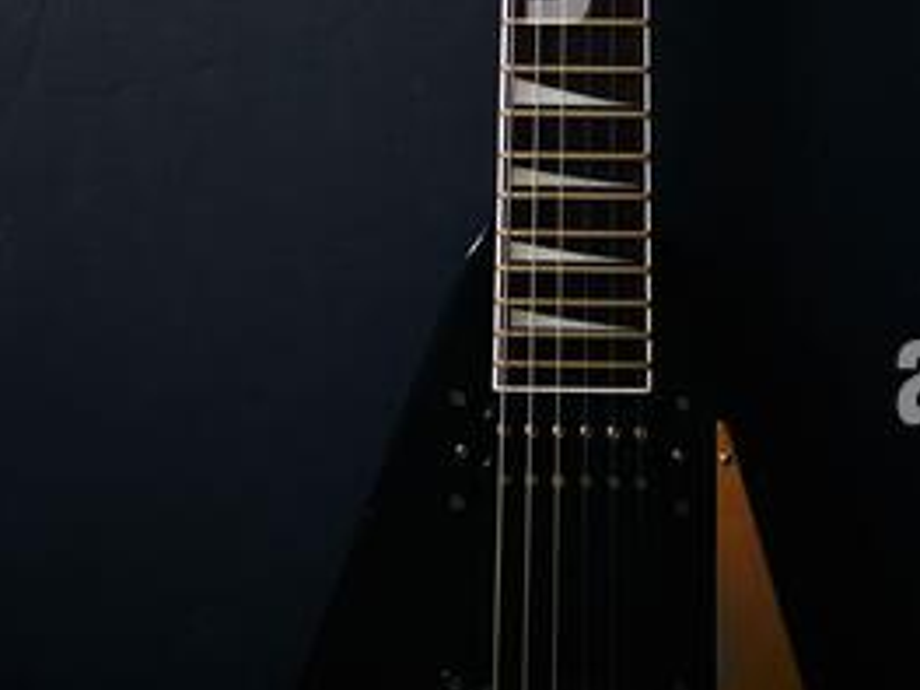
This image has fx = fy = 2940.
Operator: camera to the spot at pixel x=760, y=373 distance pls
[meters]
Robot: 1.208 m.
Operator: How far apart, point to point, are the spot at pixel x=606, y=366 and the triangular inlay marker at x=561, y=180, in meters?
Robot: 0.072 m.
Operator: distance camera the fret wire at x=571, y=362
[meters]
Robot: 1.112 m.
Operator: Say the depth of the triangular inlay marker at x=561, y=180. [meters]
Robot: 1.121 m.
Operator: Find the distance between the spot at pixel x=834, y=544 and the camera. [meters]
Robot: 1.204 m.
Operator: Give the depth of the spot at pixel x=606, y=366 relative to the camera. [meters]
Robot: 1.112 m.
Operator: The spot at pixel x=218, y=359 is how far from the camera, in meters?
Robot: 1.223 m.
